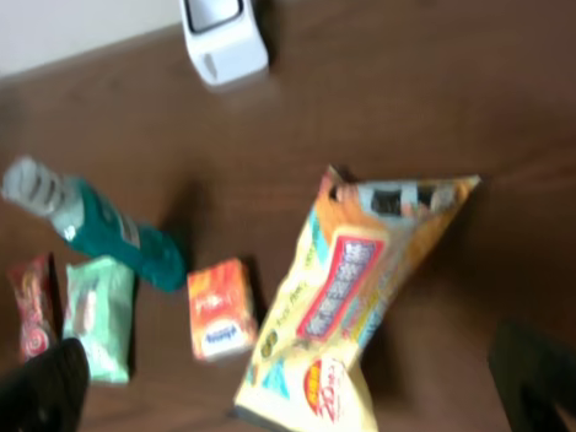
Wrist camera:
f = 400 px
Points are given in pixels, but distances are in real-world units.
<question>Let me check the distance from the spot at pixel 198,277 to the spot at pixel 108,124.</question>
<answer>around 31.0 cm</answer>
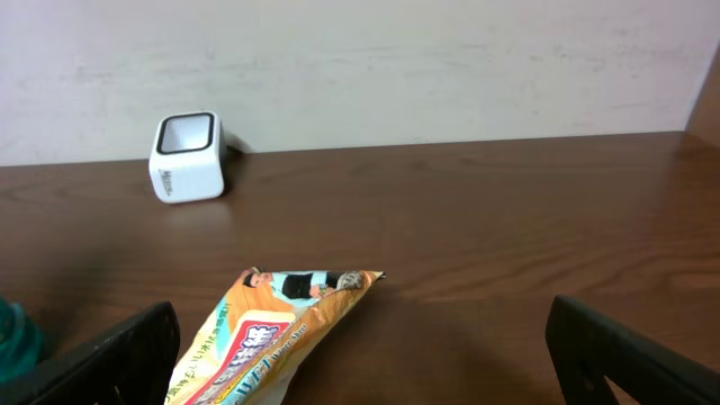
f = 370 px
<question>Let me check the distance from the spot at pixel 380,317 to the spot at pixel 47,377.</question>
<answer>around 25.6 cm</answer>
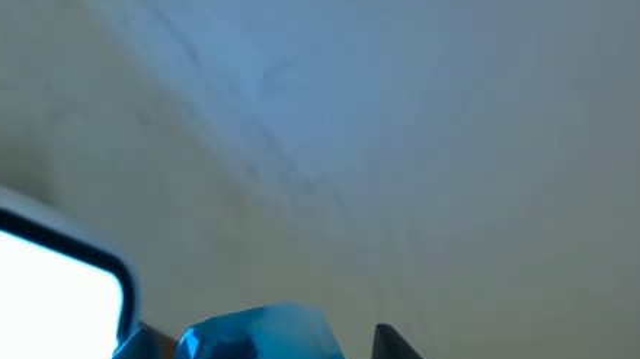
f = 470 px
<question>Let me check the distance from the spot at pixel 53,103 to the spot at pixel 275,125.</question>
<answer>around 8.2 cm</answer>
